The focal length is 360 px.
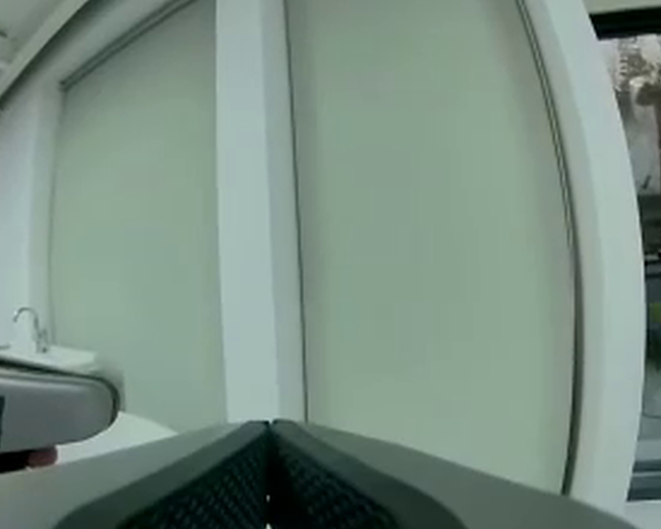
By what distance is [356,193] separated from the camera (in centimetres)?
113.5

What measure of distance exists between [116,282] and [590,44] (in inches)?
78.65

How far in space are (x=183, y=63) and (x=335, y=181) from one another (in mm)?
971

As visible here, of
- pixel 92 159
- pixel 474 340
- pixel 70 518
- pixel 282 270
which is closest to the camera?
pixel 70 518

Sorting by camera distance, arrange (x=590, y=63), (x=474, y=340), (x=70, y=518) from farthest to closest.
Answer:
(x=474, y=340) → (x=590, y=63) → (x=70, y=518)

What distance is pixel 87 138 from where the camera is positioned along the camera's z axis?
177.0 centimetres

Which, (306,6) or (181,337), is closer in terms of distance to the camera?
(306,6)

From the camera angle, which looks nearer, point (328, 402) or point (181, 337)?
point (328, 402)

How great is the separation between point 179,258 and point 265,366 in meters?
0.66

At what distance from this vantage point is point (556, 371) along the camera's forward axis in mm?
891

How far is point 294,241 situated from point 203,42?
1.03 m

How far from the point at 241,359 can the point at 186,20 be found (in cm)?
156.6

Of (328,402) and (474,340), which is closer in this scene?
(474,340)

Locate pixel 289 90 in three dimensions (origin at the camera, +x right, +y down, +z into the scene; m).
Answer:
(-0.137, -0.633, 1.232)

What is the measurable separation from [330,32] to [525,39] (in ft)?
2.14

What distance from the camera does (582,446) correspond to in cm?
79.5

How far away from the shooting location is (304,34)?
1.22m

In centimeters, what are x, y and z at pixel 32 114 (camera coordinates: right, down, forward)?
(-196.5, -101.2, 183.5)

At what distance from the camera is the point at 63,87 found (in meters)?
1.93

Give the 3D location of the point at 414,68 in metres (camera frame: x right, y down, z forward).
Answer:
(0.276, -0.609, 1.058)

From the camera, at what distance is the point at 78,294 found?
69.70 inches

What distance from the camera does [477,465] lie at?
968 millimetres

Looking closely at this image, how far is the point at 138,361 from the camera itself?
5.039ft
